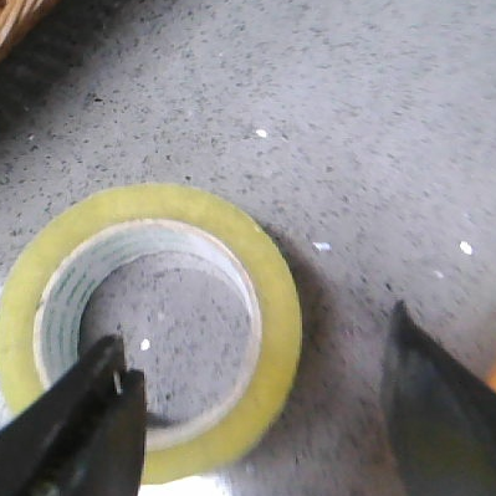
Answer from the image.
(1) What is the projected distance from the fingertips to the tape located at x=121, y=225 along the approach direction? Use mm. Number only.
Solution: 117
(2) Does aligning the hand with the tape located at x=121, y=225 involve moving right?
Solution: Nope.
